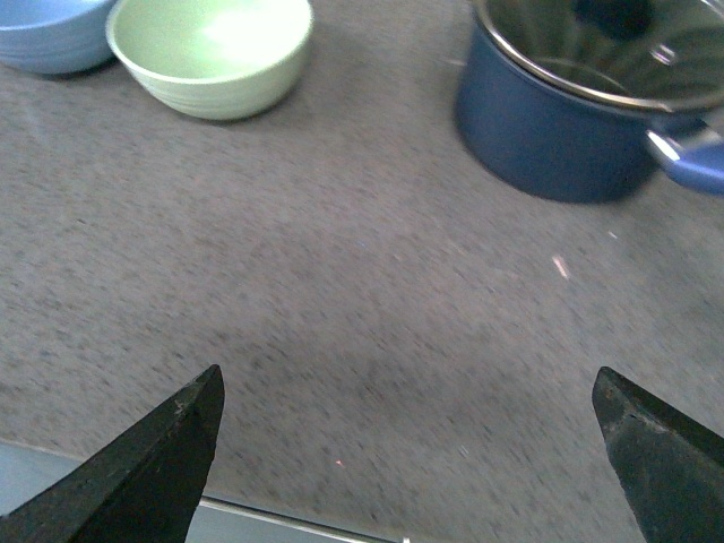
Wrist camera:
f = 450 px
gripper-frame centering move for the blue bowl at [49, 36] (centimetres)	left 21.7; up 5.9
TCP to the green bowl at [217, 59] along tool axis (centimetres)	32.5
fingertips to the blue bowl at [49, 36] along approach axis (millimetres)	261
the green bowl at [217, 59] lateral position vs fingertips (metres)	left 0.126
